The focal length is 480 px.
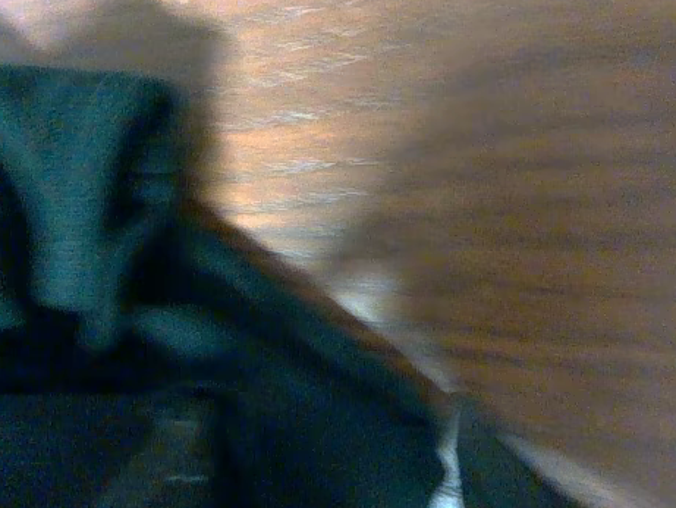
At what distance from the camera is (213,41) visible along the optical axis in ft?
0.35

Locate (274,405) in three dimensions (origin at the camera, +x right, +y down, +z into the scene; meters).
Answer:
(-0.014, 0.034, 0.105)

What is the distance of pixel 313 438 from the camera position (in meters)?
0.10

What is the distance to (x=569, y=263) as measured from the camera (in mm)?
89

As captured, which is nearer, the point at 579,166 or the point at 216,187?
the point at 579,166

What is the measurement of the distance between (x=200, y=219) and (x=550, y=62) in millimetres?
80

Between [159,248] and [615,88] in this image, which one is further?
[159,248]

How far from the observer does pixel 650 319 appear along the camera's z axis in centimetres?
8.6

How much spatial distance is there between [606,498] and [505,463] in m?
0.04

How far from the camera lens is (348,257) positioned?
102 millimetres

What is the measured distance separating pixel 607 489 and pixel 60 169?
0.408 feet

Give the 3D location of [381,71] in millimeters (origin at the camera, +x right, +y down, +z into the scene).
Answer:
(9, -36, 95)

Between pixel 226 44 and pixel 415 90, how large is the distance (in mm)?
44

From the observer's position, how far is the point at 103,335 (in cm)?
10.2

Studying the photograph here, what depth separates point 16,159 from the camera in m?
0.09

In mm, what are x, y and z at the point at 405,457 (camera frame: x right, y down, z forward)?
(14, 43, 100)

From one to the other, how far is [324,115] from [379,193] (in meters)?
0.02

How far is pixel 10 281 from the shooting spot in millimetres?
98

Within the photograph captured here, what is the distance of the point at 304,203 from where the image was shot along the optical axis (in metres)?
0.10

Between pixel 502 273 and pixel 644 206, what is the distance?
0.087ft

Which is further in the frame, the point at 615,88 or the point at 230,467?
the point at 230,467
